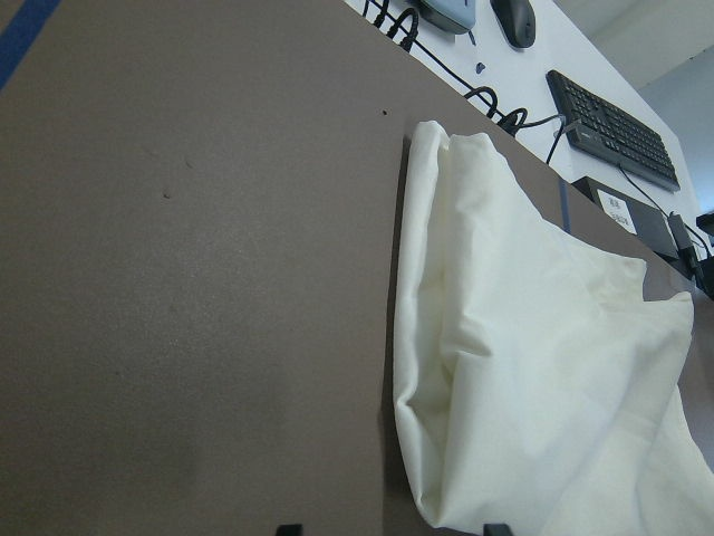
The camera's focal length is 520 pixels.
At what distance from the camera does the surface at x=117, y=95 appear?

Roughly 8.9 inches from the viewpoint.

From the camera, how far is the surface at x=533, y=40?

Depth: 33.2 inches.

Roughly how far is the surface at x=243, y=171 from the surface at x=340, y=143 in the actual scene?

Estimated: 3.0 inches.

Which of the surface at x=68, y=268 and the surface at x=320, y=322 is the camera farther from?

Probably the surface at x=320, y=322.

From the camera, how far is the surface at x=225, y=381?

The camera is 8.3 inches from the surface at x=225, y=381.

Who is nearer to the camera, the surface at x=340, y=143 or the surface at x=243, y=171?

I'd say the surface at x=243, y=171.

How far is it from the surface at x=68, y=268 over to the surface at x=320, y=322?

I get 4.4 inches.

